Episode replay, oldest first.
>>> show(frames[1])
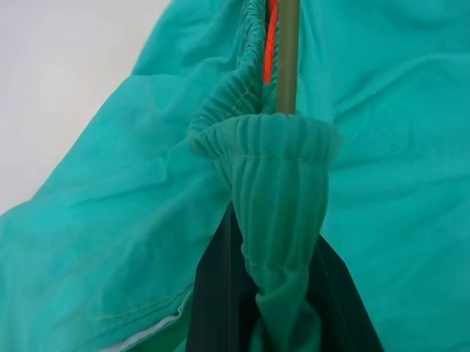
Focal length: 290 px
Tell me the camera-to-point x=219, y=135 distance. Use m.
0.073 m
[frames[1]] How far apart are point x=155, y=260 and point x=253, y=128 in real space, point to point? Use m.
0.080 m
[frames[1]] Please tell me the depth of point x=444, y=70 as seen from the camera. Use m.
0.147 m
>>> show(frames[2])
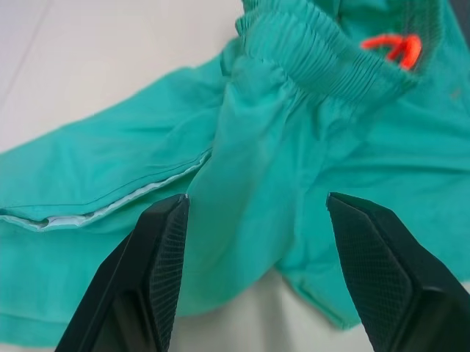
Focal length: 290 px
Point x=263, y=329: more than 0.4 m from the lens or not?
No
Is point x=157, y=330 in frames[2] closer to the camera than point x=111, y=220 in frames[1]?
Yes
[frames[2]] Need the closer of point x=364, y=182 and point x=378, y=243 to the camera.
Point x=378, y=243
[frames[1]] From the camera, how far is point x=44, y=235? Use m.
0.153 m
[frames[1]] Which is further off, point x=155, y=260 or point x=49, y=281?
Point x=49, y=281
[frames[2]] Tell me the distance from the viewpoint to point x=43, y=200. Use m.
0.166 m
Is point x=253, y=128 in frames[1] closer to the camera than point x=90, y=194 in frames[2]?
Yes
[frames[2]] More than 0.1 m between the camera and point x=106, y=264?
No
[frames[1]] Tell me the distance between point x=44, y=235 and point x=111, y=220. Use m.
0.044 m
